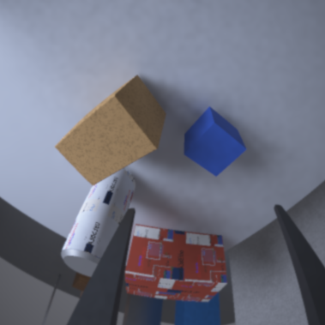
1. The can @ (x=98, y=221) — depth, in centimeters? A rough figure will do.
Depth: 19 cm.
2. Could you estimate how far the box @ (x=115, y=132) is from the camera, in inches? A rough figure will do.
That's 6 in.
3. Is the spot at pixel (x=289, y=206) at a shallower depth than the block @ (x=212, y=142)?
No.
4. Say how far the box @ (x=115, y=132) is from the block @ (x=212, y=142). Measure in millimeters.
About 88 mm, straight-line.
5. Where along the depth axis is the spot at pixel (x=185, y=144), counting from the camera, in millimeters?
Around 207 mm.
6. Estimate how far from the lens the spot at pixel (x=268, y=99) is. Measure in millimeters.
About 194 mm.
